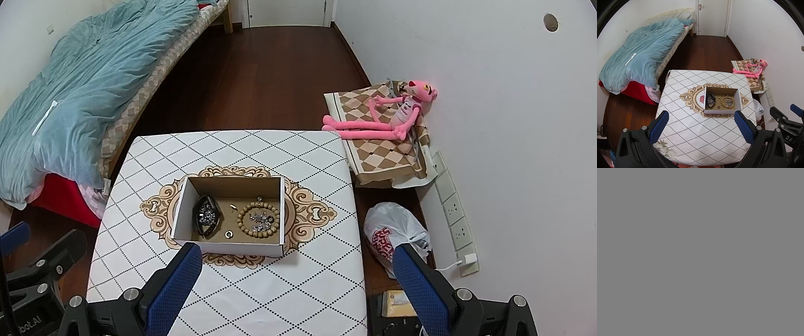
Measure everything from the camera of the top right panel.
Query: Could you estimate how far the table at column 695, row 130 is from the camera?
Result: 34.2cm
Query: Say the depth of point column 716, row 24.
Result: 173.9cm
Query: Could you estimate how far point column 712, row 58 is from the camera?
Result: 136.9cm
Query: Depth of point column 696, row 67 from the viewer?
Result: 123.3cm
